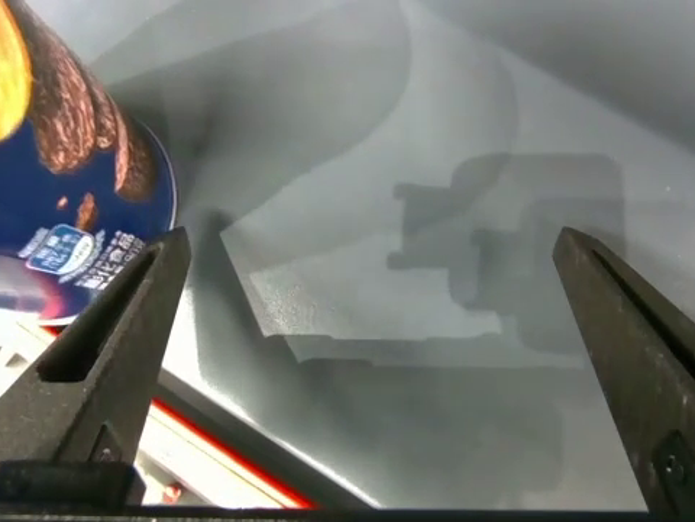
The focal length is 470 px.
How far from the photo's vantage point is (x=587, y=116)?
146 millimetres

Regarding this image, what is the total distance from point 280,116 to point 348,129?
21 mm

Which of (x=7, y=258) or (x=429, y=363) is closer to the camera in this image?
(x=7, y=258)

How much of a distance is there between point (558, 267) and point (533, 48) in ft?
0.23

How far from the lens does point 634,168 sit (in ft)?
0.47

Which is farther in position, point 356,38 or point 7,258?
point 356,38

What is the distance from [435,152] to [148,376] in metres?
0.10

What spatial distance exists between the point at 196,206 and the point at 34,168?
0.06 metres

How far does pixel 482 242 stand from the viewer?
137 mm

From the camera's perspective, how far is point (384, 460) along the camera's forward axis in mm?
124

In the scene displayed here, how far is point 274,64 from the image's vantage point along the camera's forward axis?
147 millimetres

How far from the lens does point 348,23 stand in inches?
5.85

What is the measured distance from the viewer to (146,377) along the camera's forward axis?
0.10 metres

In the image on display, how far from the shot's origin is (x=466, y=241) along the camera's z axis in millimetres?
137

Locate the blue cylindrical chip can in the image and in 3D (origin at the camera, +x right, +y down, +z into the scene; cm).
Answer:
(31, 173), at (-5.7, -1.6, 8.4)

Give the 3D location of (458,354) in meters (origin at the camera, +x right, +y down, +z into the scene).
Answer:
(0.030, 0.026, 0.130)

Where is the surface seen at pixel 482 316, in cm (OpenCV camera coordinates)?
(3.8, 1.6, 13.2)
